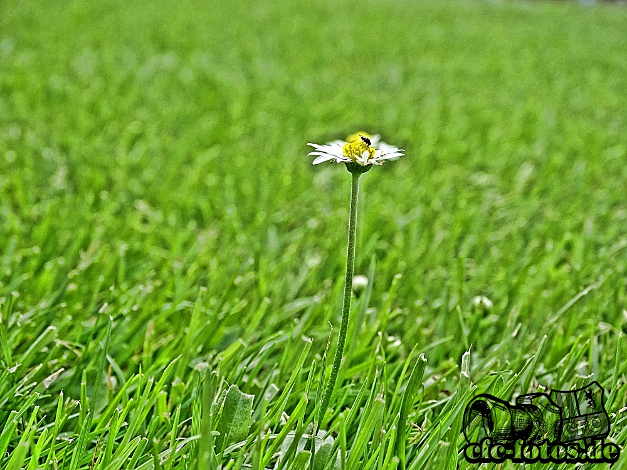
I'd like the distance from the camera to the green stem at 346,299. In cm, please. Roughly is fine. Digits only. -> 20
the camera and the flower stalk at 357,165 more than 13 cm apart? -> Yes
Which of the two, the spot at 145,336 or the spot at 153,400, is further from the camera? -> spot at 145,336
